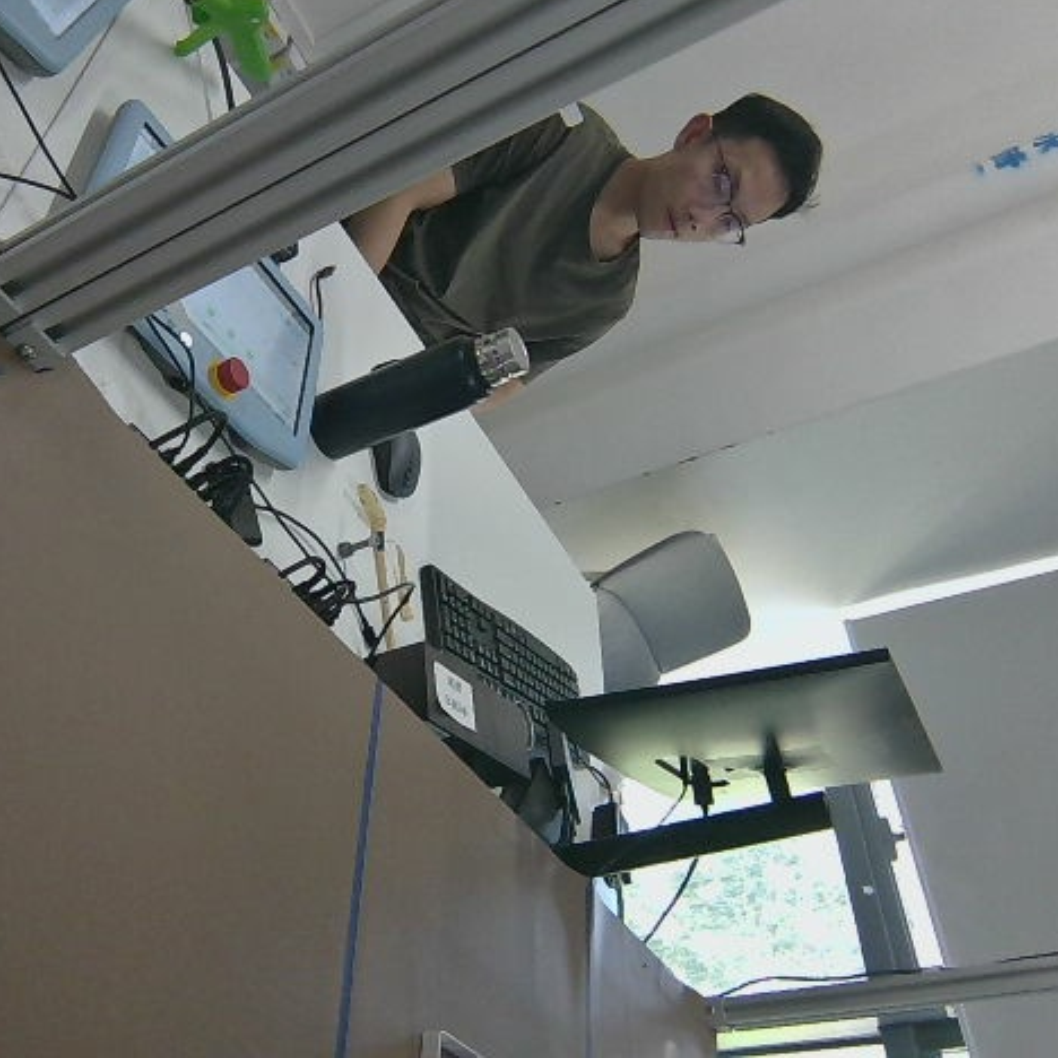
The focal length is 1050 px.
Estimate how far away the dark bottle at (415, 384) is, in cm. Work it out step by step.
Actual size ≈ 6.7 cm
Edges: (405, 359), (430, 421)
Apparent size = sqrt((430 - 405)^2 + (421 - 359)^2) = 67 px
Distance = focal length * actual size / apparent size = 1050 * 6.7 / 67 = 105.0 cm
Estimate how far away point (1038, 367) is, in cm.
208.8
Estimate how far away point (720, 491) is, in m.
2.40
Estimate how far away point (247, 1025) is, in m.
0.57
